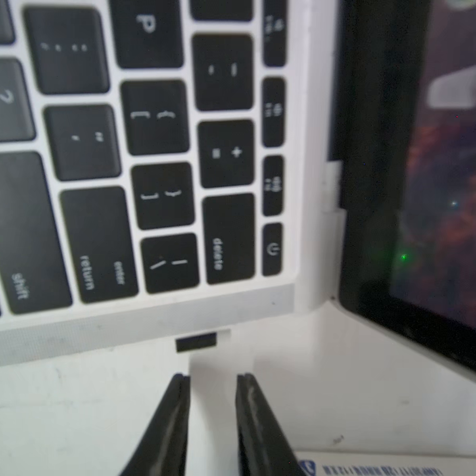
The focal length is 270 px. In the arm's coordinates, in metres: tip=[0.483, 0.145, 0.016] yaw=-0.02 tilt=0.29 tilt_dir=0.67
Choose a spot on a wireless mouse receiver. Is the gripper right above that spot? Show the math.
Wireless mouse receiver: pixel (195, 342)
Where the gripper would land: (205, 371)
Error right in the picture ≈ -0.004 m
Error up in the picture ≈ 0.017 m
Picture right, in the arm's axes = (cos(yaw), sin(yaw)) = (cos(-0.02), sin(-0.02)) = (1.000, -0.020)
Picture up, in the arm's axes = (-sin(yaw), cos(yaw)) = (0.020, 1.000)
Move = error right × picture right + error up × picture up = -0.004 × (1.000, -0.020) + 0.017 × (0.020, 1.000) = (-0.004, 0.017) m
Goal = tip + move = (0.483, 0.145) + (-0.004, 0.017) = (0.479, 0.162) m
Length of the move = √((-0.004)² + 0.017²) = 0.017 m
Lined up (within 0.02 m)? 0.017 < 0.02, so yes
